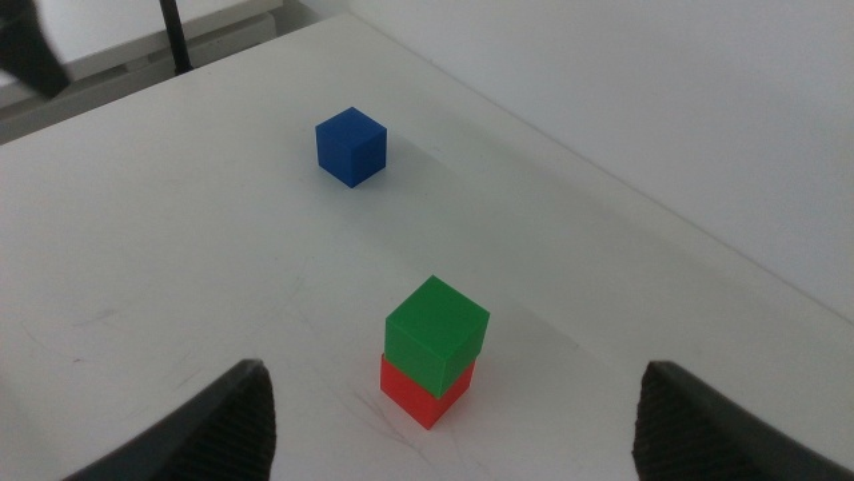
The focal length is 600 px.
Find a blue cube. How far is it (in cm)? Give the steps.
Location: (350, 144)
Edge pixels: (335, 116), (369, 177)
Apparent size = sqrt((369 - 335)^2 + (177 - 116)^2) = 70 px
Actual size: about 6.9 cm
Distance from the camera = focal length * actual size / apparent size = 600 * 6.9 / 70 = 59.1 cm
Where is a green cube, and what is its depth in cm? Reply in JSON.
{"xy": [437, 328], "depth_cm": 38.1}
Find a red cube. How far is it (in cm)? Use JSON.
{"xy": [420, 393], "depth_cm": 41.7}
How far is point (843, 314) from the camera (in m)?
0.553
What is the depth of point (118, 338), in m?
0.475
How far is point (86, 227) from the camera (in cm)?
54.9
